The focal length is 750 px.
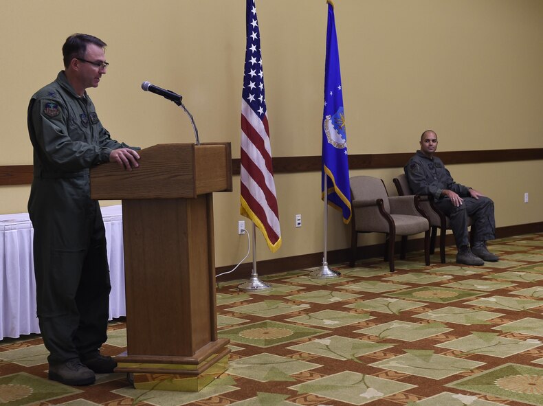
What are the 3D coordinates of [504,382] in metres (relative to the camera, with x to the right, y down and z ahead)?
(1.03, 0.79, 3.32)

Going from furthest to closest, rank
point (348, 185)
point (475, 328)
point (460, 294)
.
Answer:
point (348, 185), point (460, 294), point (475, 328)

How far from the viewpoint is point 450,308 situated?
504cm

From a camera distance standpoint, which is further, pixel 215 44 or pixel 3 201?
pixel 215 44

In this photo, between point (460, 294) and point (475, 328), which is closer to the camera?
point (475, 328)

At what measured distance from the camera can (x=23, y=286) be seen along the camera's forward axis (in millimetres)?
4449

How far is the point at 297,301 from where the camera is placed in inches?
213

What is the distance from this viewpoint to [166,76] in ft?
19.2

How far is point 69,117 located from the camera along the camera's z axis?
3.38 metres

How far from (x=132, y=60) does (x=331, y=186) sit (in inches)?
83.7

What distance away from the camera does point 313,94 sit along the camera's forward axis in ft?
23.0

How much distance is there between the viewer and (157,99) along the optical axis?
582 centimetres

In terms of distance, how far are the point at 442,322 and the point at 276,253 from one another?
7.77 ft

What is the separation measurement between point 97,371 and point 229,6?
3.66 meters

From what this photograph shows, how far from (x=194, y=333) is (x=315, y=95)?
412cm

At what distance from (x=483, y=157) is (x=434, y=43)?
1540 mm

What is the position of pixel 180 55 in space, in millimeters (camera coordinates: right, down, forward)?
(-721, -1165, 5945)

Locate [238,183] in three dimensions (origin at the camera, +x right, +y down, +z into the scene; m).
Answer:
(-0.28, -0.16, 6.39)

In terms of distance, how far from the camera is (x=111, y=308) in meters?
4.82

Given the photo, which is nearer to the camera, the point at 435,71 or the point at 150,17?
the point at 150,17

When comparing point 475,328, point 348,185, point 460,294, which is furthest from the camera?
point 348,185

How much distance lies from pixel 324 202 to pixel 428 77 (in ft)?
7.40

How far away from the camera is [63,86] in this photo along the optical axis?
11.2 ft
